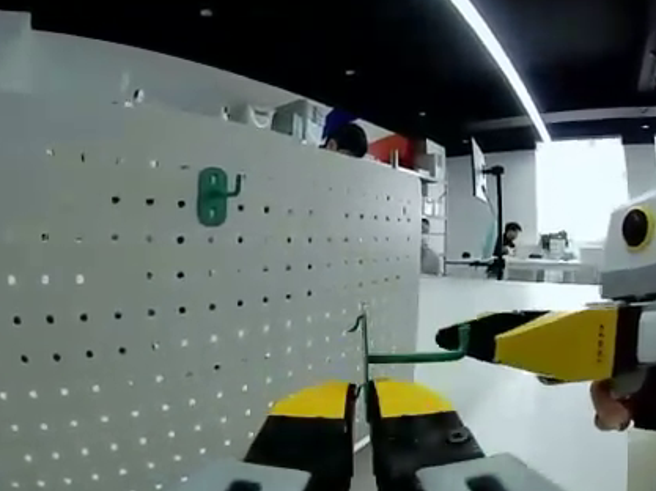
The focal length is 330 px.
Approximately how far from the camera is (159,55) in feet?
7.350

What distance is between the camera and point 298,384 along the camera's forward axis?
31.3 cm

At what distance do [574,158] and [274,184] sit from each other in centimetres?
576.7

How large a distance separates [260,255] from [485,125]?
522.1 centimetres

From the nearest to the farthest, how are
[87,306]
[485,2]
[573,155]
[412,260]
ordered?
1. [87,306]
2. [412,260]
3. [485,2]
4. [573,155]

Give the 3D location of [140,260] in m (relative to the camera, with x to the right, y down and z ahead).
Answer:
(-0.130, 0.012, 0.204)

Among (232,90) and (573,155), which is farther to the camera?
(573,155)

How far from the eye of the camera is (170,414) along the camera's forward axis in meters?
0.217

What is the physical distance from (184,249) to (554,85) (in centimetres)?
447.8

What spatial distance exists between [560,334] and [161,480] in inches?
11.84

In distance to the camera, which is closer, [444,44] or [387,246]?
[387,246]

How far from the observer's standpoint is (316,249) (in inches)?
12.78

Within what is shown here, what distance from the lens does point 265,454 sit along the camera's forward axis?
2.63 inches

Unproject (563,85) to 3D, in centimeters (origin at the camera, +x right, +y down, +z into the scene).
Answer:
(289.2, -195.4, 299.6)

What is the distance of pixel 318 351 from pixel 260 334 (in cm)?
7.8

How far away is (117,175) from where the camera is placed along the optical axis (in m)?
0.187

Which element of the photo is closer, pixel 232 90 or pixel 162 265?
pixel 162 265

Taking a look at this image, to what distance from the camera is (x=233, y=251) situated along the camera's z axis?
259 millimetres

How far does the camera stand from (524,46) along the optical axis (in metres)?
2.434

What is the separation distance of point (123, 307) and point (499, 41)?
117.45 inches

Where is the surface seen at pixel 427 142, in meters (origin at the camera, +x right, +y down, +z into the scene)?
(1.410, -1.474, 4.464)

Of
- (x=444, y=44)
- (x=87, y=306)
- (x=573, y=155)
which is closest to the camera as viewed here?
(x=87, y=306)

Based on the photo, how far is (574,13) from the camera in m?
1.713
